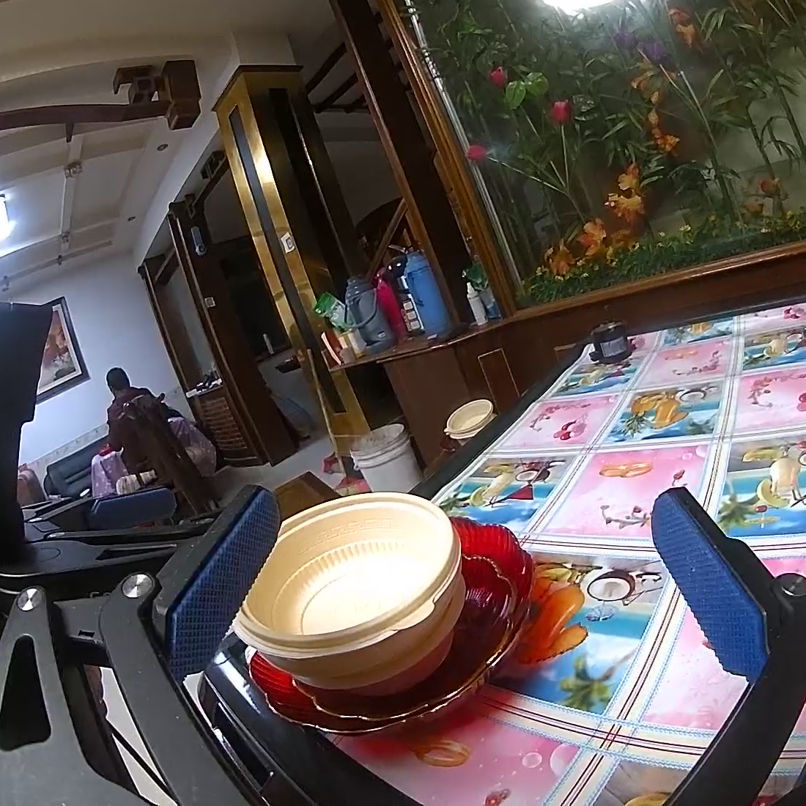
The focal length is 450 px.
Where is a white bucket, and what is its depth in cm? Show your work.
Location: (383, 453)
Edge pixels: (361, 470), (413, 453)
Span in pixels = √((413 - 361)² + (470 - 453)²) = 55 px
Physical span ≈ 26.5 cm
Distance from the camera = focal length × physical span / span in pixels = 450 × 26.5 / 55 = 216.8 cm
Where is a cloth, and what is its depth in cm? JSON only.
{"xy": [111, 467], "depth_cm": 251.2}
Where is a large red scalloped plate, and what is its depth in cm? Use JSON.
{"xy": [497, 569], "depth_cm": 28.4}
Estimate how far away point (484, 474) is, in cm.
49.9
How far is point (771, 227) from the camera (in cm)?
110.9
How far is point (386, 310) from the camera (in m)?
2.130
